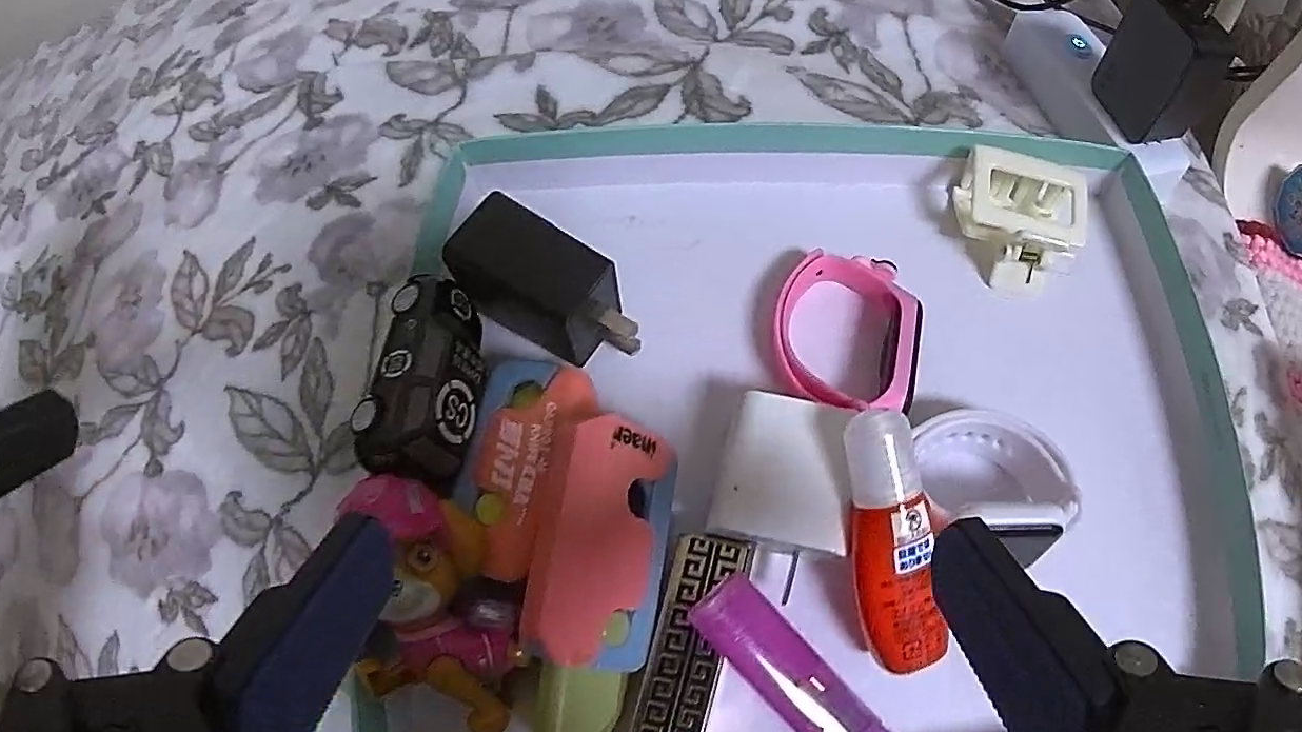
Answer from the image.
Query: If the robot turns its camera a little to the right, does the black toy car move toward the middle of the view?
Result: no
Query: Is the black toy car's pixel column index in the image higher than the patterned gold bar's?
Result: no
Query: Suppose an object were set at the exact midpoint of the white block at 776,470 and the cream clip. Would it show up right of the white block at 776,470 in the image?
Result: yes
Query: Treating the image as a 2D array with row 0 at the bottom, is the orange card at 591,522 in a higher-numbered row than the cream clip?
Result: no
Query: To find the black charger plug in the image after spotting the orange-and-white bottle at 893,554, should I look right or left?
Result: left
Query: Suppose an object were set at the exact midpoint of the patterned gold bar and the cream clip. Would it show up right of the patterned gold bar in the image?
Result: yes
